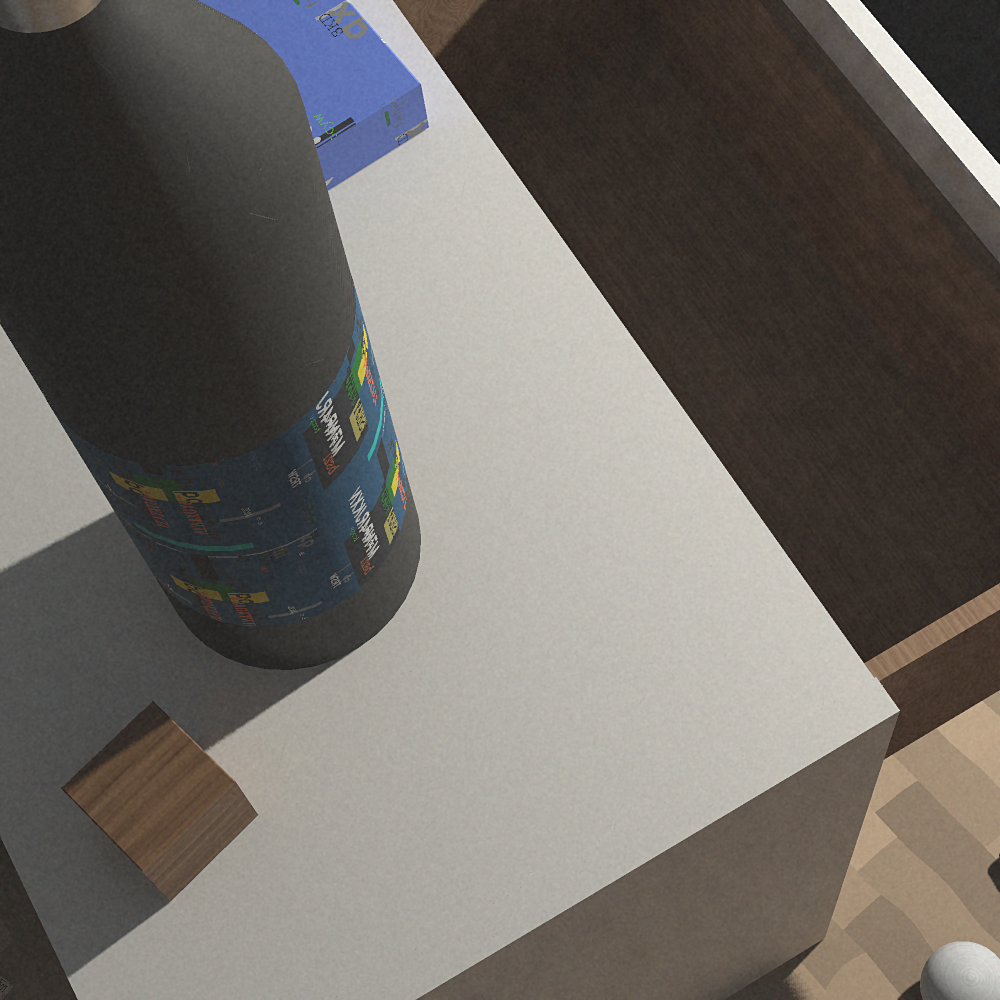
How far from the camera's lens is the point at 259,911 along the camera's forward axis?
0.620m

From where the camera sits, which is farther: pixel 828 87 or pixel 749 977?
pixel 749 977

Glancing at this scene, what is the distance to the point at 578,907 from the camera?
61.8 cm

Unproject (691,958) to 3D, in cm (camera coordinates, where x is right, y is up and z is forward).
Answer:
(7.6, -18.3, 79.2)

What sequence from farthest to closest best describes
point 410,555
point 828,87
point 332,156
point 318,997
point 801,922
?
point 801,922 > point 828,87 > point 332,156 > point 410,555 > point 318,997

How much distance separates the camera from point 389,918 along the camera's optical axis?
61.6cm

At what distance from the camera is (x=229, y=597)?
595 mm

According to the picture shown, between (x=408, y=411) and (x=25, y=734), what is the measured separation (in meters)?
0.168

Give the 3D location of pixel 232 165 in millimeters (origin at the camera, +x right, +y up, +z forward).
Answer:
(-59, 73, 436)

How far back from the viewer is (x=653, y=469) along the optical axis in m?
0.673

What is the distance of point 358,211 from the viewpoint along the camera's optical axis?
725 mm

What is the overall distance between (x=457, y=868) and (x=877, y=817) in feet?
1.270

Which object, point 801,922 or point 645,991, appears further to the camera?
point 801,922

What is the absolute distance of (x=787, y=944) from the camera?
0.889 m

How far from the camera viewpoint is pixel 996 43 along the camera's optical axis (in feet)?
4.347

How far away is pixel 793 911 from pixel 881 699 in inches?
8.79

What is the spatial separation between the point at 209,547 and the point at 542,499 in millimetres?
147
